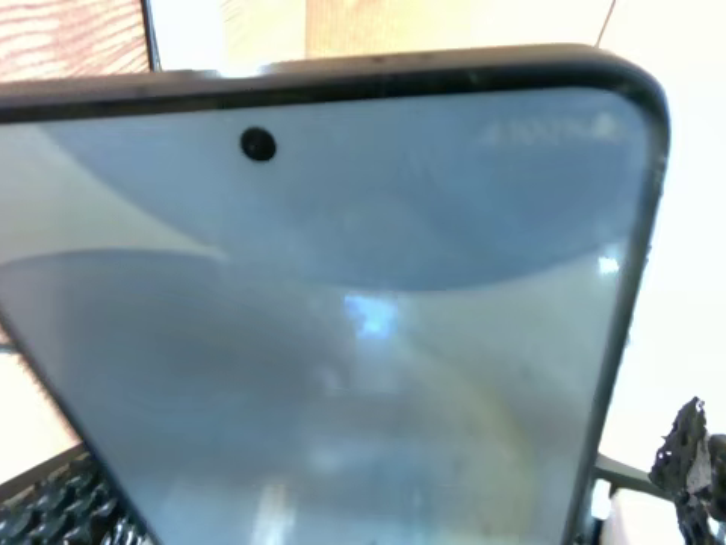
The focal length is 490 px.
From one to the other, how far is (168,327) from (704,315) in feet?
3.96

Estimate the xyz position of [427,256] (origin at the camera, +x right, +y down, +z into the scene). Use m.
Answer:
(0.007, -0.002, 0.054)

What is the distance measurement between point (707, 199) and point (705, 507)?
94.6 centimetres

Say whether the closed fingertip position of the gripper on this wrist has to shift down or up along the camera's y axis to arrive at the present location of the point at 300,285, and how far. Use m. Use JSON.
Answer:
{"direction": "up", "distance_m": 0.032}

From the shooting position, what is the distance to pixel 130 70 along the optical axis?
1.066 ft

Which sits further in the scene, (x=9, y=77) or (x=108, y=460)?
(x=9, y=77)

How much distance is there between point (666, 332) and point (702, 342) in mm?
96

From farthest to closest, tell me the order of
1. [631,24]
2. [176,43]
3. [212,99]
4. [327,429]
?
[631,24], [176,43], [327,429], [212,99]

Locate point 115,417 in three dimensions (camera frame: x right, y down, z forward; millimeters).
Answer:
(-34, 20, 69)

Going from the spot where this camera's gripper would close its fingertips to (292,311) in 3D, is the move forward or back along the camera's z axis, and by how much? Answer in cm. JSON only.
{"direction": "back", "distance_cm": 3.6}

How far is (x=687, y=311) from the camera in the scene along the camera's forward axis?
3.268 ft

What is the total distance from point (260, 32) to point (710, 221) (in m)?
0.83

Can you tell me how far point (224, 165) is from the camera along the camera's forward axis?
49 mm

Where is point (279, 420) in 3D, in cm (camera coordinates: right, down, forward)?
(-1.1, 2.0, 6.9)

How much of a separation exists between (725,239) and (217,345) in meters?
1.07

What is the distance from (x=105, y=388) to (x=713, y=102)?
0.92m

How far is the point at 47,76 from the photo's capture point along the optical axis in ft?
0.84

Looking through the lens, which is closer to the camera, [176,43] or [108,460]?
[108,460]

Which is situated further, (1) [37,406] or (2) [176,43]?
(2) [176,43]

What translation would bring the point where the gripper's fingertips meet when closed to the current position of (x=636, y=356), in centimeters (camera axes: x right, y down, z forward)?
(63.7, 16.4, 101.3)

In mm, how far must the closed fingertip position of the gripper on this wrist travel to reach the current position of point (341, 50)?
768

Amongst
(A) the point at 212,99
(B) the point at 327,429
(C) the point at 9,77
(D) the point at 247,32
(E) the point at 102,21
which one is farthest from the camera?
(D) the point at 247,32

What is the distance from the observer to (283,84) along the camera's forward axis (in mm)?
45

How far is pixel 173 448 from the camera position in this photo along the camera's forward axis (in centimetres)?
7.3

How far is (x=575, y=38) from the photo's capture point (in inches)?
27.51

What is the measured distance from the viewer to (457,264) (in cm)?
5.4

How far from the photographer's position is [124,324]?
6.1cm
